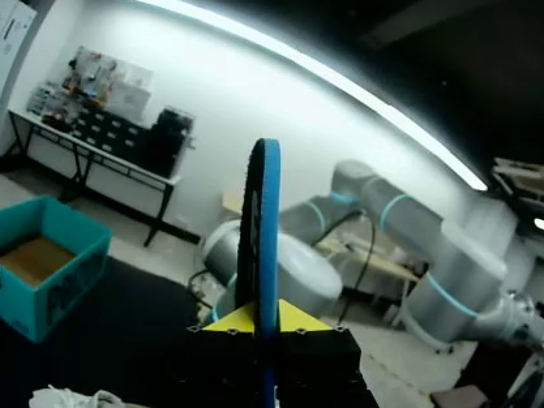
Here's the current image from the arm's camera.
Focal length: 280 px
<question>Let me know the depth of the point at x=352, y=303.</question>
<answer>3.67m</answer>
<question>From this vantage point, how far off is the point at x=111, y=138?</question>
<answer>2.42m</answer>
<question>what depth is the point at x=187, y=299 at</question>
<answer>0.87m</answer>
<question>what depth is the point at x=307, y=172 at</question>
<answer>3.29m</answer>
